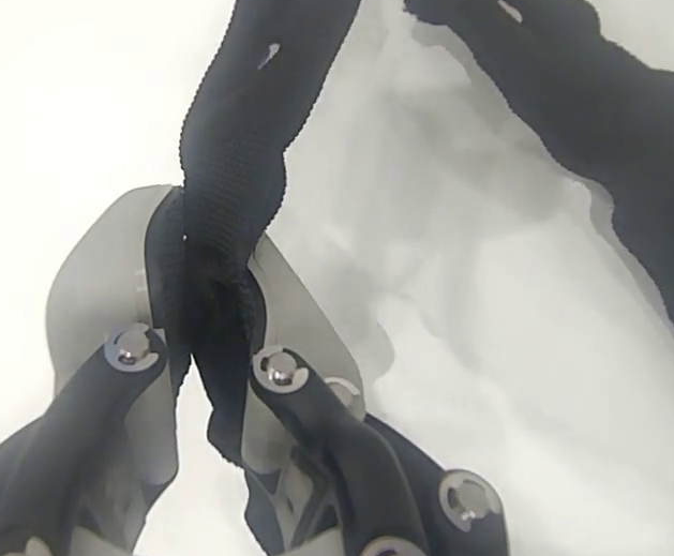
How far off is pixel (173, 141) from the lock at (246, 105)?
roughly 0.080 m

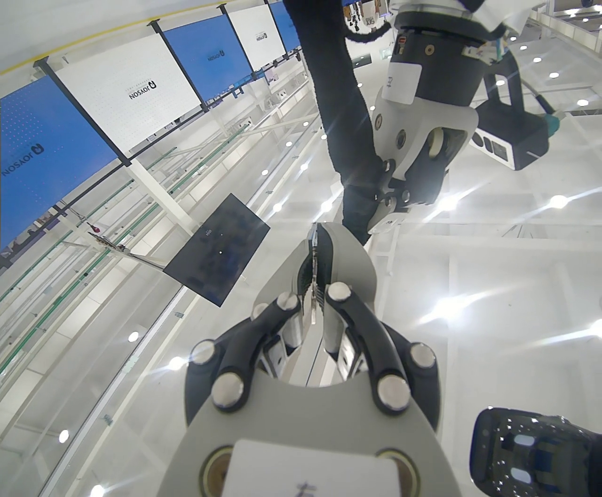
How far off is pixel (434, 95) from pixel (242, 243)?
roughly 3.250 m

